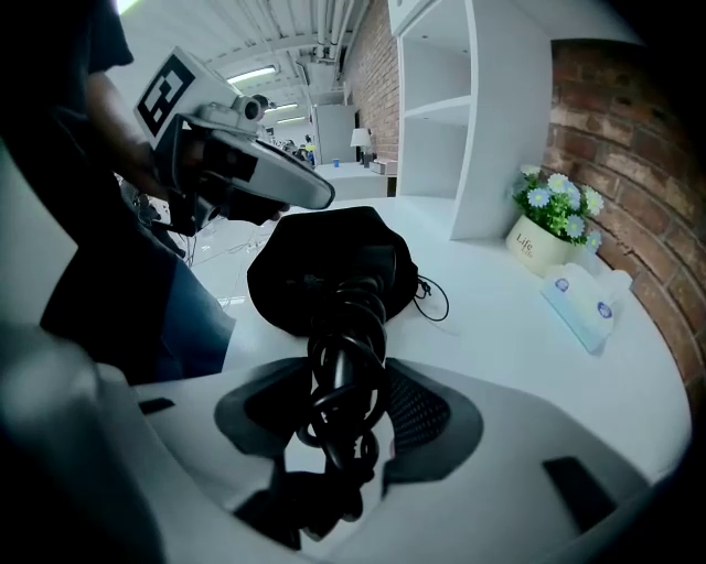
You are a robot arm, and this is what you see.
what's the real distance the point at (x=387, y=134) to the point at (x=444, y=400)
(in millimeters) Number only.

1620

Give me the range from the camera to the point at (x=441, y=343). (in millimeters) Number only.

157

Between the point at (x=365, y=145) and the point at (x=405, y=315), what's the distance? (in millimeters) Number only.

1802

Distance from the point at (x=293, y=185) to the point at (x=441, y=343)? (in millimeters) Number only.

202

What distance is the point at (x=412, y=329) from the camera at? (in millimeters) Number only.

174

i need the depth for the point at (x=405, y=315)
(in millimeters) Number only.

188

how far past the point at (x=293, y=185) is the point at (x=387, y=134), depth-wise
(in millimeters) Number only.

986

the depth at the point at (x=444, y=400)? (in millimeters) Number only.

48

